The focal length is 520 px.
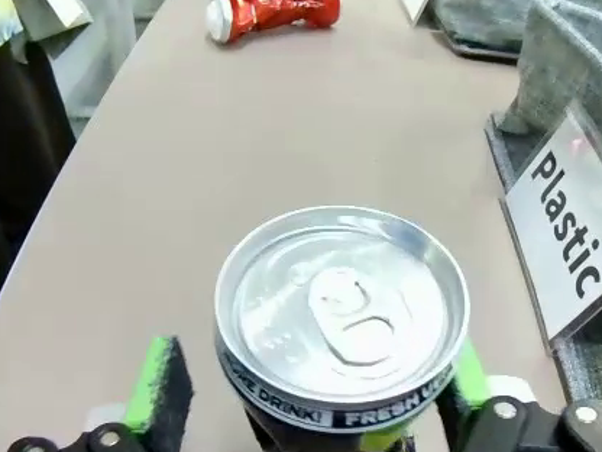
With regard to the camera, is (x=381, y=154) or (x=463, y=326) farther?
(x=381, y=154)

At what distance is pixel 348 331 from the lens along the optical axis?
4.28 inches

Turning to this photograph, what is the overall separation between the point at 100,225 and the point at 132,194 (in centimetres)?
3.1

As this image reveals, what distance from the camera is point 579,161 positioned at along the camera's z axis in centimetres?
25.2

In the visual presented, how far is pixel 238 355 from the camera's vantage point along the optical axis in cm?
10.9

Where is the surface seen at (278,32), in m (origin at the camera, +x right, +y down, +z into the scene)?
(-0.021, -0.189, 0.490)

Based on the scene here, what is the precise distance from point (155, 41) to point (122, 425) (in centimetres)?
44.9

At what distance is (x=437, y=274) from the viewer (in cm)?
12.2

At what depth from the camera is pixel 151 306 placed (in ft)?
0.849

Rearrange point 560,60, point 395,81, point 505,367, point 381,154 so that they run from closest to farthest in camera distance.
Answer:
point 505,367 < point 560,60 < point 381,154 < point 395,81

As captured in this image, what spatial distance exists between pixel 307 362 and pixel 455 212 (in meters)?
0.234

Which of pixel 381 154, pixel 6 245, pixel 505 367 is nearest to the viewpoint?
pixel 505 367

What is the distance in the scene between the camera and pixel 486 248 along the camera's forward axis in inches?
11.61

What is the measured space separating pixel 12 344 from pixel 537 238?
0.944ft

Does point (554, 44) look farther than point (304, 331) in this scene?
Yes

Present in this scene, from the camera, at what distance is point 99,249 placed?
285 millimetres

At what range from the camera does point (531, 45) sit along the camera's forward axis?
311 millimetres

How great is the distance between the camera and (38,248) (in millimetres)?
283

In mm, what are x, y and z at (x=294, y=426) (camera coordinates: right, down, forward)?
(-1, 42, 105)

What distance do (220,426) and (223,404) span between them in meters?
0.010

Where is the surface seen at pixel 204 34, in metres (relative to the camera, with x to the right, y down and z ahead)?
(-0.094, -0.188, 0.487)

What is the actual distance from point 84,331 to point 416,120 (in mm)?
275

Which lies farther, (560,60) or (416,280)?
(560,60)
